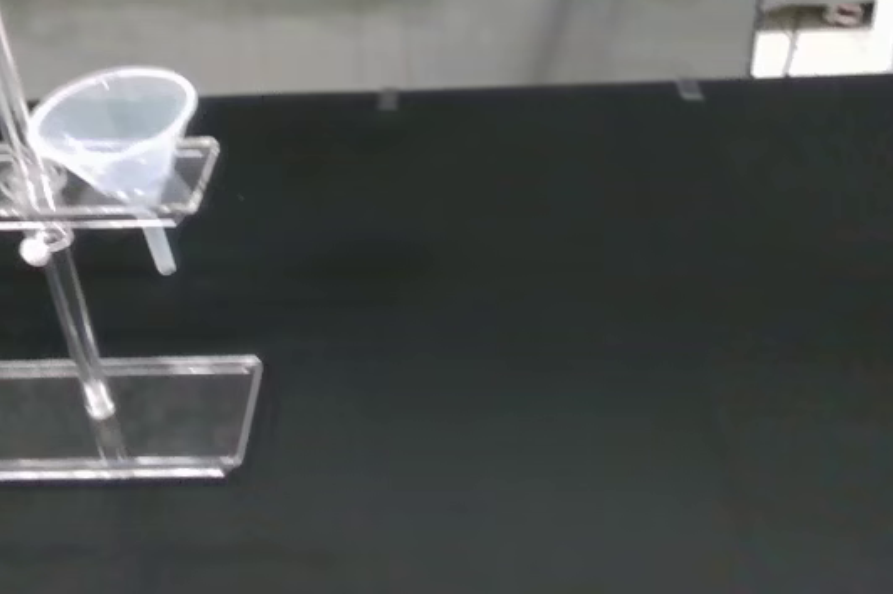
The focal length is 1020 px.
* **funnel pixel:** 113,133
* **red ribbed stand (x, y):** No red ribbed stand in view.
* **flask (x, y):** Flask not visible.
